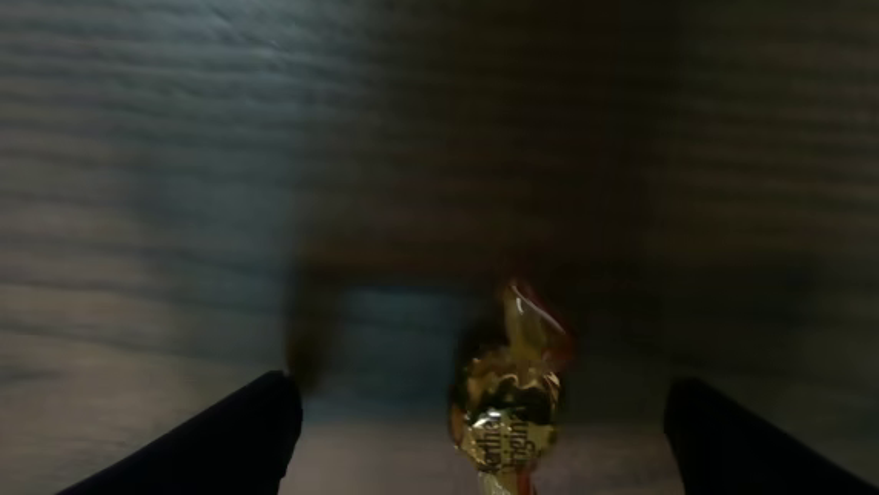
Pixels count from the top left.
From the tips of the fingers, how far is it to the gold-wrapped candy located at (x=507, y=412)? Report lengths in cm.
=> About 1.3 cm
